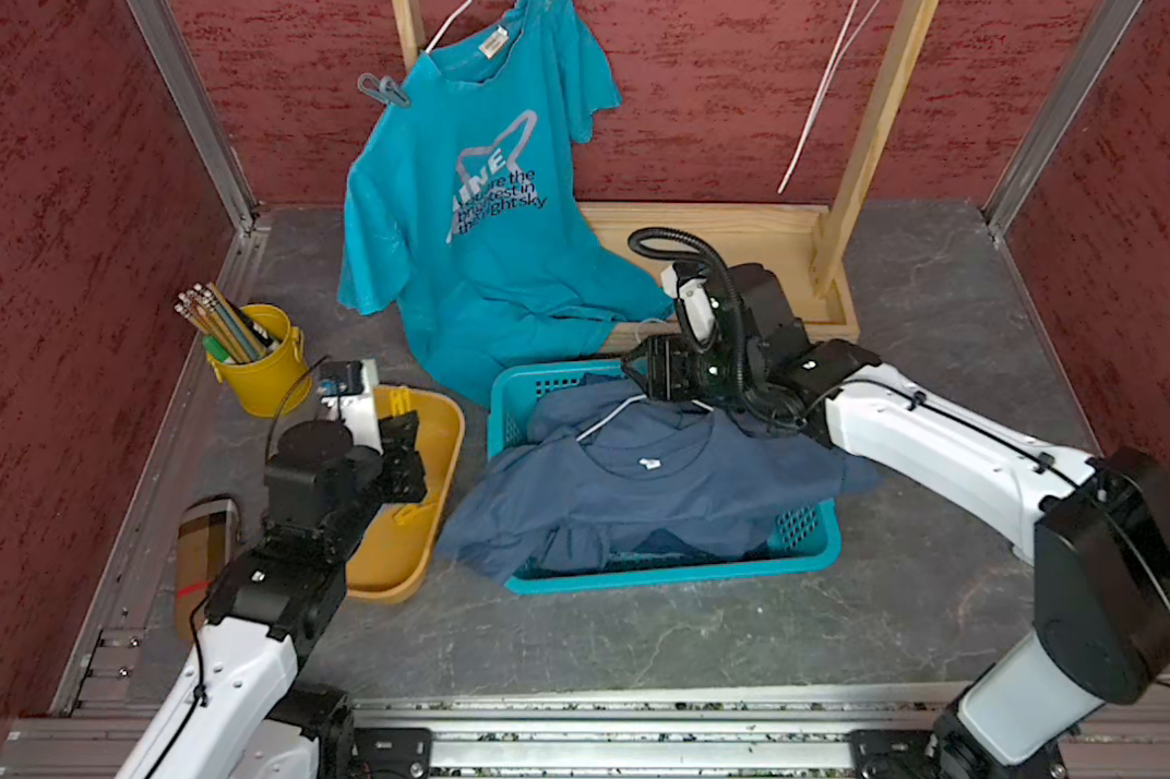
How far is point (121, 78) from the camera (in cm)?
95.7
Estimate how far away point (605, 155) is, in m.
1.19
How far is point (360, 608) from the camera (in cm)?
84.3
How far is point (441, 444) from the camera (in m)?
0.92
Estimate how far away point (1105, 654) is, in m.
0.46
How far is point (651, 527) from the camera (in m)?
0.82
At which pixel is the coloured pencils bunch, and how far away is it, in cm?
(231, 333), 92.6 cm
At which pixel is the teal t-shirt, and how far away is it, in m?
(472, 212), 0.993 m
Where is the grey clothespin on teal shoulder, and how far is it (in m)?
(386, 90), 0.709 m
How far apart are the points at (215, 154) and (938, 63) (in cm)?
102.1
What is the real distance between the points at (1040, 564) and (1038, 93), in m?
0.85
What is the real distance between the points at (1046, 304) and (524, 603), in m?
0.86
